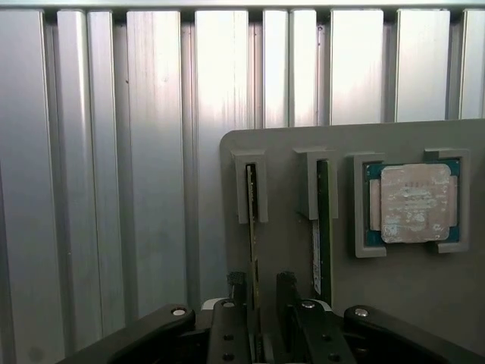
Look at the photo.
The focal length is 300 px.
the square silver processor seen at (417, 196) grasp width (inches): 1.9
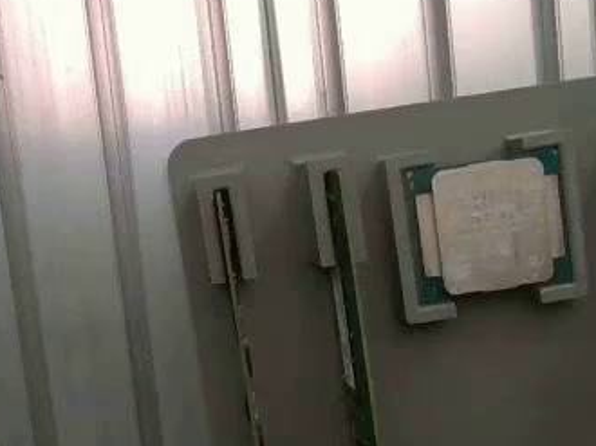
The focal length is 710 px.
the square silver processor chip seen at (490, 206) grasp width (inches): 1.5
